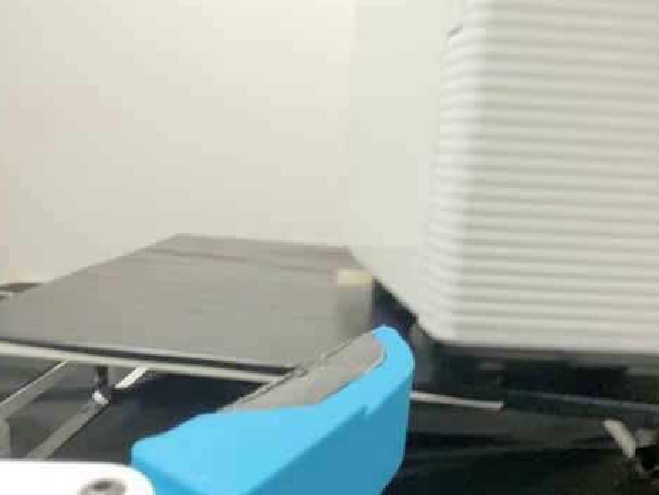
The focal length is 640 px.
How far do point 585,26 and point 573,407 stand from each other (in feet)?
0.703

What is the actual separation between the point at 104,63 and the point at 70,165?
193 mm

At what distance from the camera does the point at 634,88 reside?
304 millimetres

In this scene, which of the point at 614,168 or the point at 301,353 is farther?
the point at 301,353

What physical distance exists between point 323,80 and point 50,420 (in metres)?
0.681

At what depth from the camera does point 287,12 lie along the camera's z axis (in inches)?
42.21

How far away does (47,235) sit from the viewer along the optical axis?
1183 mm

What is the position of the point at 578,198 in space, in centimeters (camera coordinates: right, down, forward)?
(11.9, -2.3, 31.5)

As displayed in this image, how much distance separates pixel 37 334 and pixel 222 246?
47.8 cm

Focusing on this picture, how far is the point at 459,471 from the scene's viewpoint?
0.642 metres

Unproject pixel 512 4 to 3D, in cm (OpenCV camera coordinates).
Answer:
(8.2, -10.9, 29.6)

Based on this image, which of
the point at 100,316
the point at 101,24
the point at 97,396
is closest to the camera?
the point at 100,316

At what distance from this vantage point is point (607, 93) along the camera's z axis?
0.997ft

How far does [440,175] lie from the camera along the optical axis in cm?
32.7

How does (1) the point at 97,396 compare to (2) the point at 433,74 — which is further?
(1) the point at 97,396

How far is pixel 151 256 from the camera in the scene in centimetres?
76.5

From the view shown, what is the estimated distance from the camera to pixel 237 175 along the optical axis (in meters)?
1.122

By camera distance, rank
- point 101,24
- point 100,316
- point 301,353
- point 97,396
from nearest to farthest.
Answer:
1. point 301,353
2. point 100,316
3. point 97,396
4. point 101,24

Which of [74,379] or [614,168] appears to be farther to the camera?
[74,379]

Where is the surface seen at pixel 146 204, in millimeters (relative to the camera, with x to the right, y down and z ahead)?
(-331, -78, 1150)

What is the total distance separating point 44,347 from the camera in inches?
16.41

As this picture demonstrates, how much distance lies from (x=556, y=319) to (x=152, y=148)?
3.075 feet

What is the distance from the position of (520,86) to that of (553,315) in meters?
0.114
